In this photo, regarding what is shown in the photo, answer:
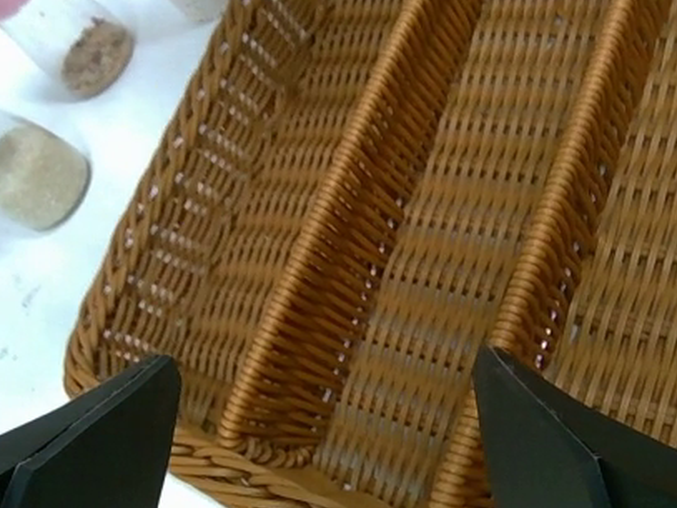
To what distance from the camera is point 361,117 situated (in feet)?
0.860

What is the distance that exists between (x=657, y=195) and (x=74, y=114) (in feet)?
1.313

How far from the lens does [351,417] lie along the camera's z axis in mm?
271

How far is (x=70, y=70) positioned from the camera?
45.9 centimetres

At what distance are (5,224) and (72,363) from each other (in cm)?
23.1

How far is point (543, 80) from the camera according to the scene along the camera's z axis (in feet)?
0.965

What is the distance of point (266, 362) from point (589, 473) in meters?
0.174

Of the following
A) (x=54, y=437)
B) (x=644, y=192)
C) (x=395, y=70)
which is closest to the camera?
(x=54, y=437)

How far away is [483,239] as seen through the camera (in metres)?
0.276

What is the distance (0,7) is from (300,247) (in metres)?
0.295

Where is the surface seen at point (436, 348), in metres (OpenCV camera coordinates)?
(0.040, 0.039, 0.268)

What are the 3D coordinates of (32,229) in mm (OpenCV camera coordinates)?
(-205, -17, 440)

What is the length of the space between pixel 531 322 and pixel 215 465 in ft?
0.399

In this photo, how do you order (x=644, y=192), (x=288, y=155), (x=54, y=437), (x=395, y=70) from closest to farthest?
(x=54, y=437)
(x=644, y=192)
(x=395, y=70)
(x=288, y=155)

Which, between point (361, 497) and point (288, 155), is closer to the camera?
point (361, 497)

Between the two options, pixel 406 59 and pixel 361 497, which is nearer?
pixel 361 497

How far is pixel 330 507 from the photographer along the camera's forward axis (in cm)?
20.8

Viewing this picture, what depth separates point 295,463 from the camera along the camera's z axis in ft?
0.859

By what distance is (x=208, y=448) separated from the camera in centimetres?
23.6

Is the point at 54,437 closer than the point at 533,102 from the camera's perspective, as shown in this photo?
Yes

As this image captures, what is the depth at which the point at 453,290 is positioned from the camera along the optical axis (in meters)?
0.275

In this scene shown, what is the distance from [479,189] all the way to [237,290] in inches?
5.07

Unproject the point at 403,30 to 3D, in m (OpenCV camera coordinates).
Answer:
(0.027, -0.091, 0.272)
